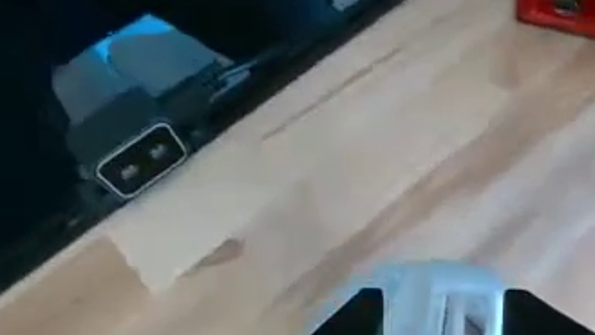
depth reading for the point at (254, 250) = 341 mm
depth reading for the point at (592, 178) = 341 mm
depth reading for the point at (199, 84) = 348 mm
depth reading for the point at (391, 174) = 353 mm
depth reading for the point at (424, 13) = 391 mm
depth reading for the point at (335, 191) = 353 mm
